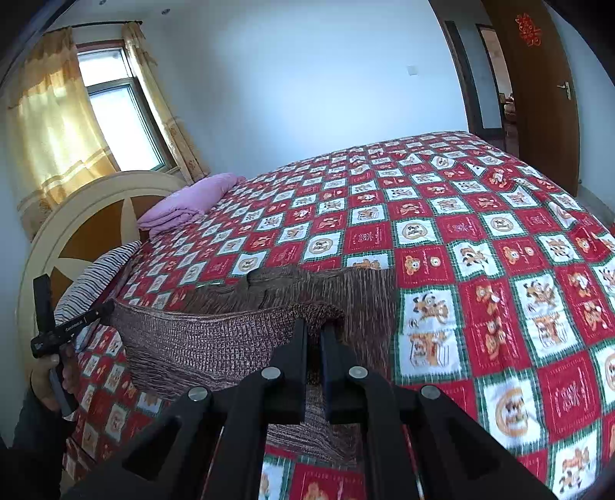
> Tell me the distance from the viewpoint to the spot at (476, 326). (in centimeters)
23.3 cm
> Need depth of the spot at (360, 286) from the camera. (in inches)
13.6 in
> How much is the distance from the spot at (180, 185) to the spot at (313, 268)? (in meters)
1.612 m
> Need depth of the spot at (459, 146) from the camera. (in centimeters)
70.9 cm
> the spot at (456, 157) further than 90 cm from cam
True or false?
false
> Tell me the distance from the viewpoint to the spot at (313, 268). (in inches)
17.7 in
